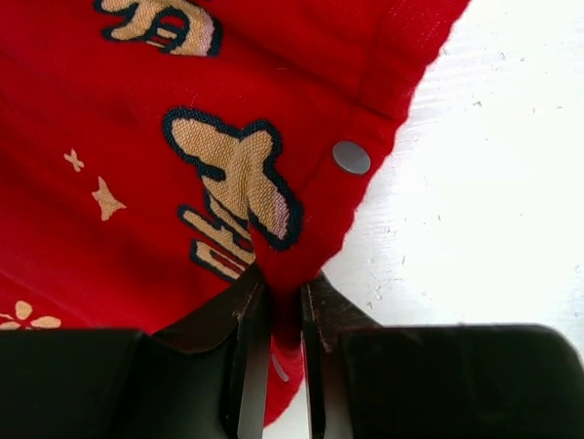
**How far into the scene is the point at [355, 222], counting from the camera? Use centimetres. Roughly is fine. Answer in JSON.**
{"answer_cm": 18}

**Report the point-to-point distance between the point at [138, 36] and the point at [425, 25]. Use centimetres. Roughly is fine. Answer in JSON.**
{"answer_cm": 11}

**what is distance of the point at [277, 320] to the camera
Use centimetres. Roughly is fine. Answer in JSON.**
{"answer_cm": 13}

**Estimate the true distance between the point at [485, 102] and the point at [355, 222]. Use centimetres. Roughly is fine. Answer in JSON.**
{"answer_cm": 7}

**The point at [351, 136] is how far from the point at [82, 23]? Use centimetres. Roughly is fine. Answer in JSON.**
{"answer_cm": 11}

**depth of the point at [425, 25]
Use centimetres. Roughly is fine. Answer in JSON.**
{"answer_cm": 13}

